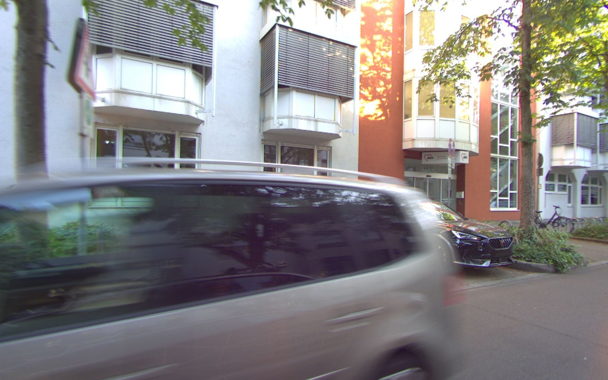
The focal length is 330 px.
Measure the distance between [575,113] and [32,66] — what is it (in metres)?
24.4

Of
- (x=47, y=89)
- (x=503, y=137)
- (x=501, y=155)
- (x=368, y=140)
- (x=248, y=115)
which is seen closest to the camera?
(x=47, y=89)

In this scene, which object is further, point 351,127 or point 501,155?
point 501,155

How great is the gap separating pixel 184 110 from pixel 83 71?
17.0 feet

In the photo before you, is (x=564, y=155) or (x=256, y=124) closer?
(x=256, y=124)

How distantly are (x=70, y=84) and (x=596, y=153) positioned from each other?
2836 centimetres

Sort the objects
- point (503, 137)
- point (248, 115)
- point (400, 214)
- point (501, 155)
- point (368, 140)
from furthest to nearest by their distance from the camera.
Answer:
point (503, 137) > point (501, 155) > point (368, 140) > point (248, 115) > point (400, 214)

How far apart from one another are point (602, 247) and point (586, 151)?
15.6 m

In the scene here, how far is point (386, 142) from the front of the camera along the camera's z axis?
45.6 feet

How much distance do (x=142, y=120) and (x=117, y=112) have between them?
592 millimetres

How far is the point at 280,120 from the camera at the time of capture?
1018 centimetres

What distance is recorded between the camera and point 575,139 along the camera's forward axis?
19.1 m

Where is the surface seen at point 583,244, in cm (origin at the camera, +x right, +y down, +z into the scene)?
(915, 171, 1060)

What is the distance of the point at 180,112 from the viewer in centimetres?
881

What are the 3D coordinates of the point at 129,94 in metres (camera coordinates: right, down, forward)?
(-4.21, -2.23, 8.07)

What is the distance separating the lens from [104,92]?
313 inches

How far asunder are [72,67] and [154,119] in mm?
6531

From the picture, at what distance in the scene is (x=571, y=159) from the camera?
62.2 ft

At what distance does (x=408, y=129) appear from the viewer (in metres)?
13.9

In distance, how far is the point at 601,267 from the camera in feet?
24.7

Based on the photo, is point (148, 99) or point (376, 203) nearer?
point (376, 203)

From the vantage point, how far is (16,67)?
11.3 feet

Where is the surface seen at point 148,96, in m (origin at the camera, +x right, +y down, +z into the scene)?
(-3.84, -2.21, 8.24)
